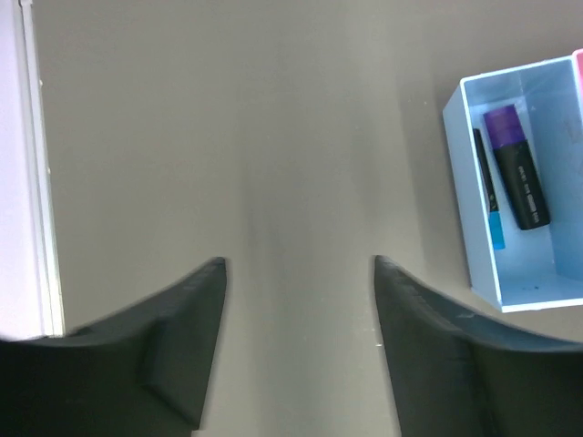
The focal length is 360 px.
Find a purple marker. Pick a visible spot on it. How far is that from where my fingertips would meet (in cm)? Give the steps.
Where the fingertips would meet: at (298, 264), depth: about 14.9 cm
Purple marker: at (508, 141), depth: about 29.8 cm
Ahead = object depth - fingertip depth = 29.8 - 14.9 = 14.9 cm
Right of the fingertips: about 17.9 cm
Down from the fingertips: about -8.5 cm
Straight-line distance = sqrt(ahead^2 + right^2 + down^2) = sqrt(14.9^2 + 17.9^2 + (-8.5)^2) = 24.8 cm
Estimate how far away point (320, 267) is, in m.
0.334
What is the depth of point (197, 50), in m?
0.355
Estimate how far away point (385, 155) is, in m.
0.328
